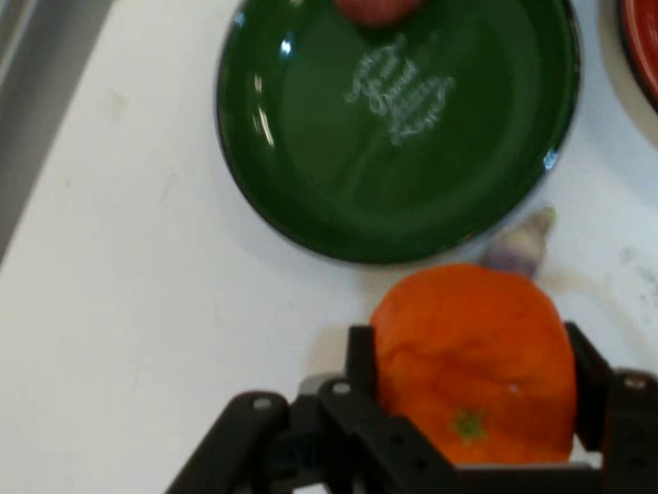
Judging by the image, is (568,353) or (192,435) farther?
(192,435)

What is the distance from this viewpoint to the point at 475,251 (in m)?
0.41

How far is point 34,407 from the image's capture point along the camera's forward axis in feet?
1.71

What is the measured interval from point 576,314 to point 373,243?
12.6cm

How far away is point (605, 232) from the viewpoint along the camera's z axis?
0.39 metres

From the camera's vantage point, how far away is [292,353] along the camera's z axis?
1.484 feet

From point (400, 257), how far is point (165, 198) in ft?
0.62

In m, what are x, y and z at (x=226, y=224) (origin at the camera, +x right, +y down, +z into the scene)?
(-0.072, -0.016, 0.470)

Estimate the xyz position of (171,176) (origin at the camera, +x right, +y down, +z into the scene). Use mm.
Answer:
(-114, -51, 486)

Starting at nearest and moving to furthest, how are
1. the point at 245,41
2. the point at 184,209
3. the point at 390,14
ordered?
the point at 390,14 → the point at 245,41 → the point at 184,209

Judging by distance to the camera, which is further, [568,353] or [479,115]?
[479,115]

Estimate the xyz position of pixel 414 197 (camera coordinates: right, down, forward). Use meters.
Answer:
(0.054, -0.031, 0.421)

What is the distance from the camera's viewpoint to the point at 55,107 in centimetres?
59.5

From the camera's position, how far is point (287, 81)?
0.45 m

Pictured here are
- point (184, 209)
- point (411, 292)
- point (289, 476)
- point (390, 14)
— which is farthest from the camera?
point (184, 209)

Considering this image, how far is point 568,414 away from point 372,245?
271 mm

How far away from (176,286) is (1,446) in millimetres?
201

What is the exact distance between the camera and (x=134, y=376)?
1.617 feet

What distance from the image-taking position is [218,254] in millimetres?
472

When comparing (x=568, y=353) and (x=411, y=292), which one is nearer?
(x=568, y=353)

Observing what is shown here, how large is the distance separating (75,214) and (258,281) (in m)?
0.16

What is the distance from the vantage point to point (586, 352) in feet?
0.52

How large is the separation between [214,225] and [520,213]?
8.21 inches
